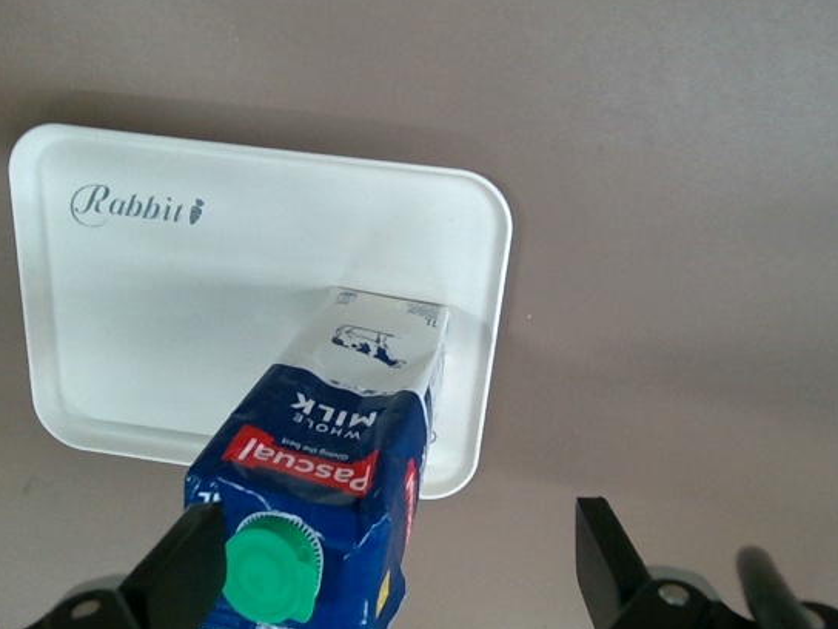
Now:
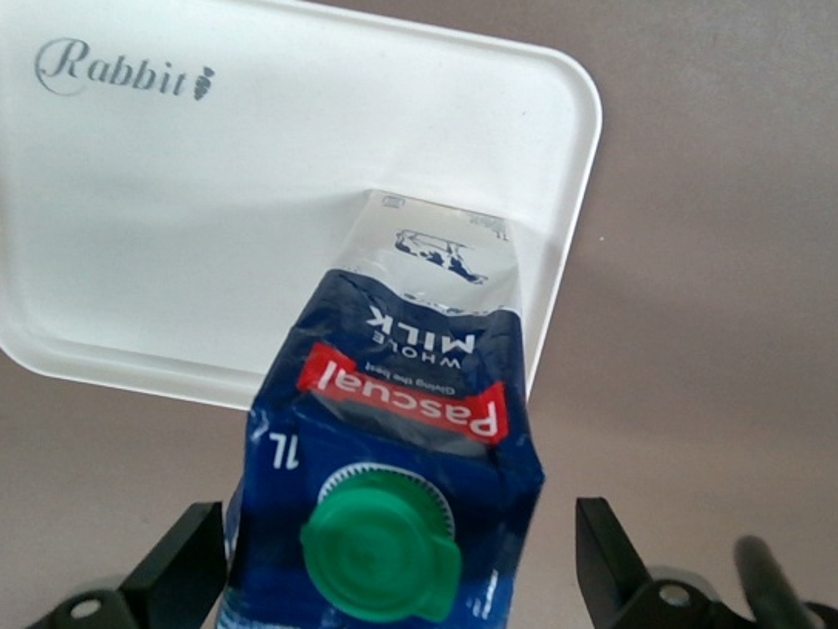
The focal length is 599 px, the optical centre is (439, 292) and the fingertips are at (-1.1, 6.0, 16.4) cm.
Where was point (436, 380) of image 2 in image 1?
[337, 448]
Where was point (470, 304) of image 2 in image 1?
[383, 385]
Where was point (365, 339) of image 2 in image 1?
[286, 420]
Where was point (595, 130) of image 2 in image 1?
[507, 231]
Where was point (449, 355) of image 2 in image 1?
[353, 428]
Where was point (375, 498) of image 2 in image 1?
[263, 536]
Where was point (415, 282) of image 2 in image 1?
[341, 370]
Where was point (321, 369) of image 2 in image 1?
[243, 444]
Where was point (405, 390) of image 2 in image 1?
[308, 458]
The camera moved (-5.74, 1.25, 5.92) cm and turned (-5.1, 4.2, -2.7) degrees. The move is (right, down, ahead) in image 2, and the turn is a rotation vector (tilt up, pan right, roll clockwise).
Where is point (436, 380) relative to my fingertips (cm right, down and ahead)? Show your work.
In image 1: (337, 448)
Lens distortion: small
With the camera's turn undone = (337, 448) rotated by (5.1, -4.2, 2.7) degrees = (287, 388)
Disparity in x = 287 - 436 = -149 px
Pixels from centre = 287 - 439 = -152 px
Depth = (focal length · move right - pixels from centre · move ahead) / disparity = (599 · (-5.74) - (-152) · 5.92) / (-149) = (-3438.26 - (-899.84)) / (-149) = -2538.42 / (-149) = 17.0 cm
Right of the camera = (x - centre x) · depth / focal length = (436 - 439) · 17.0 / 599 = -0.1 cm
Down from the camera = (y - centre y) · depth / focal length = (380 - 292) · 17.0 / 599 = 2.5 cm
Offset = (right, down, depth) - fingertips = (-0.1, 2.5, 17.0) - (-1.1, 6.0, 16.4) = (1.0, -3.5, 0.6) cm
Between the fingers? no
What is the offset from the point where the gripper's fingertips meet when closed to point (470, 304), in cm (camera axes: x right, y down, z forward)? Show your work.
In image 1: (383, 385)
Lens distortion: small
With the camera's turn undone = (383, 385) rotated by (5.1, -4.2, 2.7) degrees = (336, 328)
Disparity in x = 336 - 470 = -134 px
Pixels from centre = 336 - 439 = -103 px
Depth = (focal length · move right - pixels from centre · move ahead) / disparity = (599 · (-5.74) - (-103) · 5.92) / (-134) = (-3438.26 - (-609.76)) / (-134) = -2828.5 / (-134) = 21.1 cm
Right of the camera = (x - centre x) · depth / focal length = (470 - 439) · 21.1 / 599 = 1.1 cm
Down from the camera = (y - centre y) · depth / focal length = (304 - 292) · 21.1 / 599 = 0.4 cm
Offset = (right, down, depth) - fingertips = (1.1, 0.4, 21.1) - (-1.1, 6.0, 16.4) = (2.2, -5.6, 4.7) cm
Between the fingers? no
